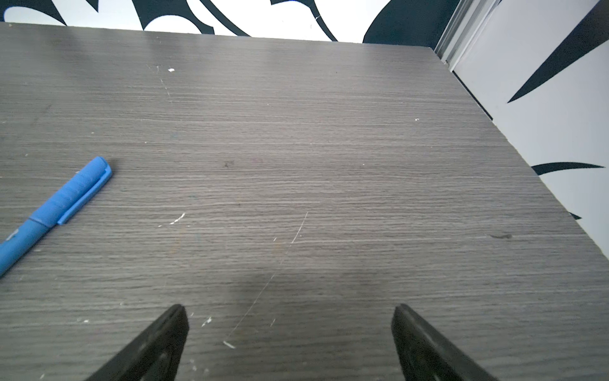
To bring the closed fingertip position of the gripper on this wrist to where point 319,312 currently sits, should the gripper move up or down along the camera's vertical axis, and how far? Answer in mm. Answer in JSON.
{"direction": "down", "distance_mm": 20}

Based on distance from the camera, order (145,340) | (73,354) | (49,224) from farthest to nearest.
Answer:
1. (49,224)
2. (73,354)
3. (145,340)

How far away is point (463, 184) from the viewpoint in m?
0.20

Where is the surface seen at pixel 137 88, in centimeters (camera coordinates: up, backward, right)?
(11.7, -25.4, -18.2)

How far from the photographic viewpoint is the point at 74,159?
18.9cm

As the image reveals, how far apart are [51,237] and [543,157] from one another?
1.660 ft

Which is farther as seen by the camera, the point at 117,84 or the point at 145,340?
the point at 117,84

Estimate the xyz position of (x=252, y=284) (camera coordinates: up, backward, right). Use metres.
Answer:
(-0.057, -0.141, -0.025)

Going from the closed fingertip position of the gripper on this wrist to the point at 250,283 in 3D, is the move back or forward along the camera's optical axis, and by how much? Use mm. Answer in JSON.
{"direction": "forward", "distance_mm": 47}

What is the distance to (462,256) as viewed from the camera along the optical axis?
162 mm

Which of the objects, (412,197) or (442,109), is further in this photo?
(442,109)

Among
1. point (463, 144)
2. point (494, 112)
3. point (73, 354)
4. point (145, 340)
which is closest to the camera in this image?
point (145, 340)

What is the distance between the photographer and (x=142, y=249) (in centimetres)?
14.9

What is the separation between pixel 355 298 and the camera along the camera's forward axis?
0.14m

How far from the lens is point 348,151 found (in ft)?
0.72

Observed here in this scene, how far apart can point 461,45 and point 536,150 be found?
216 millimetres

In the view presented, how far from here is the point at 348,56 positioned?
0.34m

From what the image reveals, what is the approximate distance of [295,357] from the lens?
4.75 inches

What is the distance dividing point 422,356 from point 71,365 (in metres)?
0.17

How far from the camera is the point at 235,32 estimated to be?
37.8 cm

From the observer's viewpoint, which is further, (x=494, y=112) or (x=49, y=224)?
(x=494, y=112)

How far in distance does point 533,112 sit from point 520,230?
204 millimetres

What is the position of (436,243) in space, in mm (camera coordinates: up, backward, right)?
(-38, -166, 114)

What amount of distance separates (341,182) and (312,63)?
211 millimetres

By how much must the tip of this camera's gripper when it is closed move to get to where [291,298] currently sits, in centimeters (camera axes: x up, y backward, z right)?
(-1.4, -4.4, 0.2)

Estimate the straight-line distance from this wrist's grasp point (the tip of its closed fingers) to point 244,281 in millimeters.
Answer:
56

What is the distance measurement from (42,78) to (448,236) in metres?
0.46
